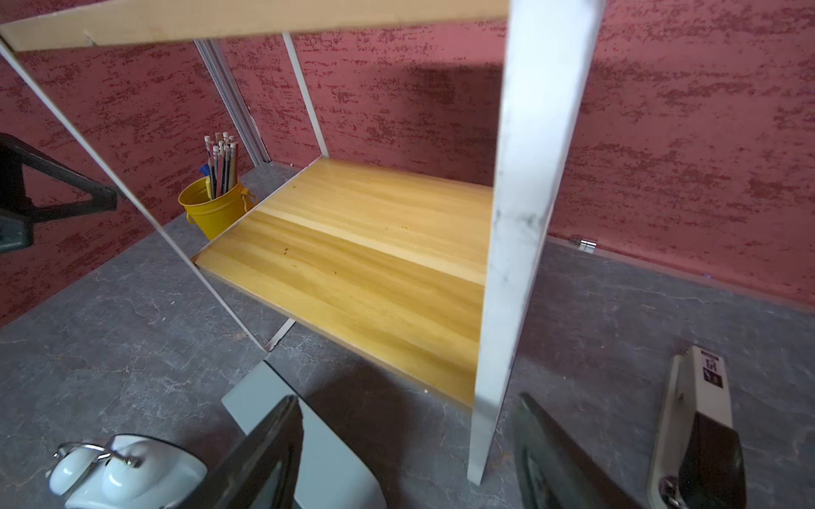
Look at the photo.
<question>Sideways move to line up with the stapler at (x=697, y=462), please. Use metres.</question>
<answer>Right: 0.216 m.</answer>
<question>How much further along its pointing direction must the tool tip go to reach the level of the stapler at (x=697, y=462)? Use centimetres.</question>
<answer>6.2 cm.</answer>
